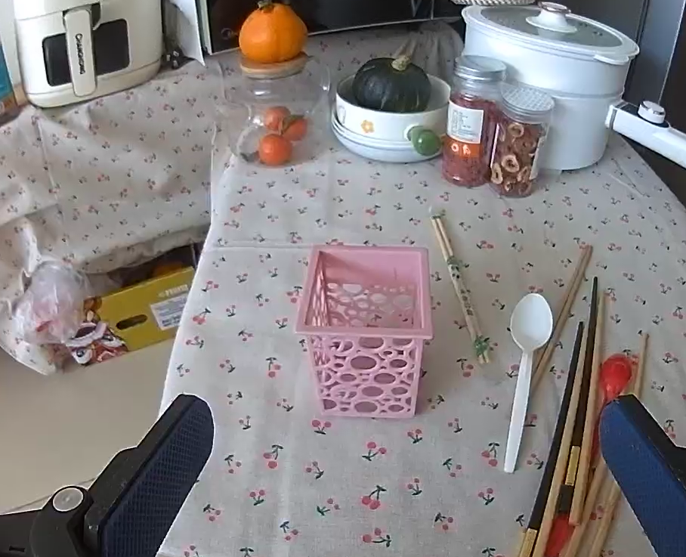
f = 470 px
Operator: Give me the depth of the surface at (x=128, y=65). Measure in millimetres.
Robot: ~563 millimetres.
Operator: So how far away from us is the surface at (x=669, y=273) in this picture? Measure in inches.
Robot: ~16.0 inches.
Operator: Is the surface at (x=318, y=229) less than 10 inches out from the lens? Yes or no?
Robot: No.
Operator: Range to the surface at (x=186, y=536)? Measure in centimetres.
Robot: ~25.6 centimetres.
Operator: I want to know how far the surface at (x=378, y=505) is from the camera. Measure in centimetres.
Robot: ~27.3 centimetres.
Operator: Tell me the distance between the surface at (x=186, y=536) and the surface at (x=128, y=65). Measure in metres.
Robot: ~0.593 metres.
